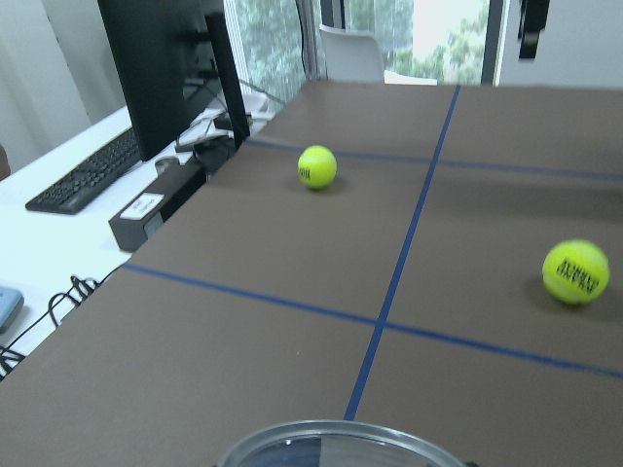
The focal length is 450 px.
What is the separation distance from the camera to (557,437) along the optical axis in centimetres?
50.1

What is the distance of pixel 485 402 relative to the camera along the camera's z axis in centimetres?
54.6

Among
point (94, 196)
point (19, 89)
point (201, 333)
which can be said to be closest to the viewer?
point (201, 333)

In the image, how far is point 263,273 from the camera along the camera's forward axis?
2.376ft

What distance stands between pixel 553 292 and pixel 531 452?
0.208 m

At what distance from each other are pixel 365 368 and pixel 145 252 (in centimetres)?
43.5

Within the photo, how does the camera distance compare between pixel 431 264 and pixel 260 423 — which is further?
pixel 431 264

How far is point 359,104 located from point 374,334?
71.4cm

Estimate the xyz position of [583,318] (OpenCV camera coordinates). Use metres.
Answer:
(0.349, 0.107, 0.579)

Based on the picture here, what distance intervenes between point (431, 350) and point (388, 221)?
0.250 m

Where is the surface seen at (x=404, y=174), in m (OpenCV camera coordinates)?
(0.185, -0.121, 0.902)

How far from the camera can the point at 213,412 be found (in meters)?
0.538

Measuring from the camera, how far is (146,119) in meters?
0.849

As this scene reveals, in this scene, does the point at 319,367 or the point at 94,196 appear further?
the point at 94,196

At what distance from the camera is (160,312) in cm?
70.4

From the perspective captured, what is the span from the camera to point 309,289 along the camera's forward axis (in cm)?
68.6

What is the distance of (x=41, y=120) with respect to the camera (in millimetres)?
1988

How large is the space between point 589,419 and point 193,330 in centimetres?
52.1

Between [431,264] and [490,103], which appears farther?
[490,103]

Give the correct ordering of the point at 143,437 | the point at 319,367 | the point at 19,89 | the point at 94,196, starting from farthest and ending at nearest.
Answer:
the point at 19,89
the point at 94,196
the point at 319,367
the point at 143,437

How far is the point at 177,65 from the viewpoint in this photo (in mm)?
921

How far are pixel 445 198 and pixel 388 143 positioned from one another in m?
0.246

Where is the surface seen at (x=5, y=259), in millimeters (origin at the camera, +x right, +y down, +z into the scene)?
(-628, 49, 924)
